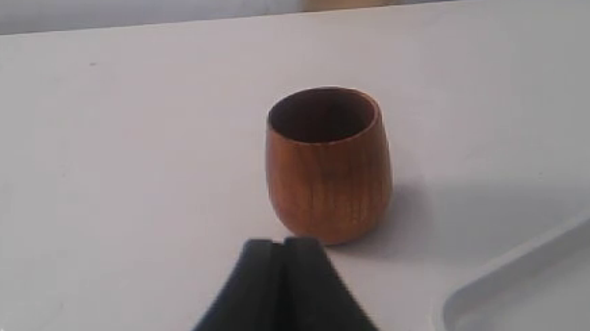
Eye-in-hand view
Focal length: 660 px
Query: In the frame, which way do you look from the wooden cup to find the white tray at (579, 327): down or up?
Result: down
Query: Judging by the photo, is the wooden cup more to the left or more to the right than the white tray at (579, 327)?
Result: left
Query: if the fingers only open to 10 cm, is the wooden cup too wide for them?
Result: nope
